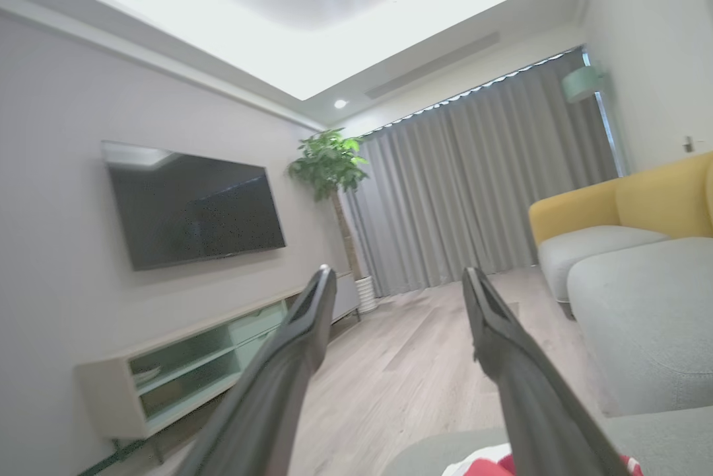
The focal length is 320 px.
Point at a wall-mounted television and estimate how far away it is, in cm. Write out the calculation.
Position in the image: (191, 201)
Edges: (187, 154), (204, 260)
Size in pixels = √((204 − 187)² + (260 − 154)²) = 107 px
Physical size ≈ 72.5 cm
Distance from the camera = focal length × physical size ÷ size in pixels = 320 × 72.5 ÷ 107 = 216.8 cm
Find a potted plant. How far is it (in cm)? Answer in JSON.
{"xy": [327, 161], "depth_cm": 318.2}
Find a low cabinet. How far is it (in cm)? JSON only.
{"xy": [191, 363], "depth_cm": 165.6}
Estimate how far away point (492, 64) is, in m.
3.40
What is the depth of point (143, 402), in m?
1.55
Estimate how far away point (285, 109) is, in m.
3.31
